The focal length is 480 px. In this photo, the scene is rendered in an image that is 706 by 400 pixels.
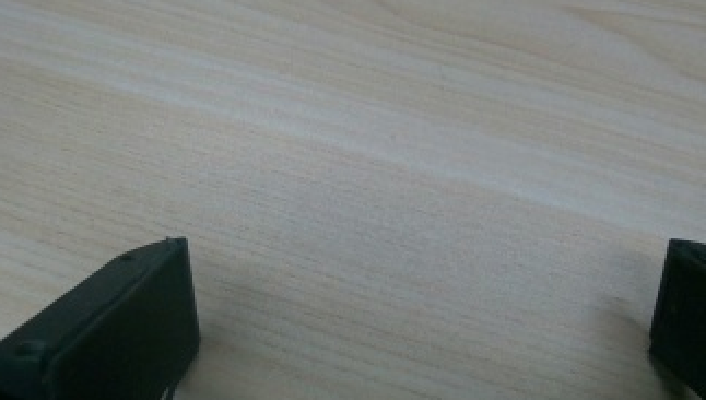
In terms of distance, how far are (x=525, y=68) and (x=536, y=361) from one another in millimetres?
81

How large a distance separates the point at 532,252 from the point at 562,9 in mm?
83

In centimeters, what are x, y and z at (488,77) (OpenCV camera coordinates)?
(3.8, -3.4, 13.1)

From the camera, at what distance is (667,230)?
0.106m

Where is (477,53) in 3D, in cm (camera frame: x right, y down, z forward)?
(3.6, -4.2, 13.5)

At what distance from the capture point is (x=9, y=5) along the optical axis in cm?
15.4

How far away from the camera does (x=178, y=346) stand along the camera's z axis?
0.255 feet

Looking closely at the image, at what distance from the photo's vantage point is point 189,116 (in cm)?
12.9

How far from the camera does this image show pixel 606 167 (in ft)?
0.377

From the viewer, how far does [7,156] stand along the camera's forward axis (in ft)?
0.410

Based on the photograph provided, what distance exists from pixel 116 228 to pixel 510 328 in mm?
91

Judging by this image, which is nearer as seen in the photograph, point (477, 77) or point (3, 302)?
point (3, 302)

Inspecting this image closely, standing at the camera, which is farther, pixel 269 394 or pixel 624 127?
pixel 624 127

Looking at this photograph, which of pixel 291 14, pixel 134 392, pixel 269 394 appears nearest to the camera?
pixel 134 392

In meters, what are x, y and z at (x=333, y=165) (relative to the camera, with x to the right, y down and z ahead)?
(-0.005, -0.009, 0.119)

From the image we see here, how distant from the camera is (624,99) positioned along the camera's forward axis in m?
0.125

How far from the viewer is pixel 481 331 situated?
0.097 metres

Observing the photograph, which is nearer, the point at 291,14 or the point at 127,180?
the point at 127,180

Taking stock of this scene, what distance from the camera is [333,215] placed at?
0.112 metres

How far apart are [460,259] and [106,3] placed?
132 millimetres

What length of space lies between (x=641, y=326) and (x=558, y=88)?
66mm

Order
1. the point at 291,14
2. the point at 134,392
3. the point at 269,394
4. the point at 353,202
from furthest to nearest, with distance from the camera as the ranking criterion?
the point at 291,14 > the point at 353,202 > the point at 269,394 > the point at 134,392

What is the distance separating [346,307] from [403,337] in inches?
0.54
